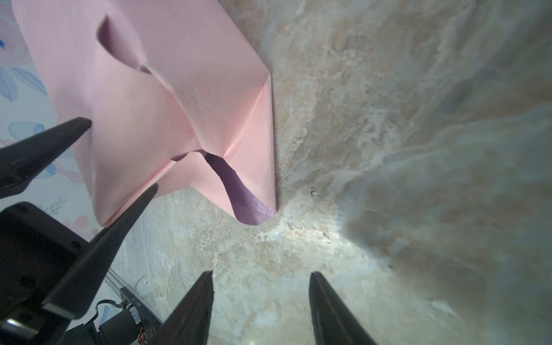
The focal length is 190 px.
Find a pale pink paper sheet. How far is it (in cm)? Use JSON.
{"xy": [156, 68], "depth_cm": 8.3}
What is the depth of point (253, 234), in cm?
15.9
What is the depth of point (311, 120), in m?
0.11
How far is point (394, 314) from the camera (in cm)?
10.3
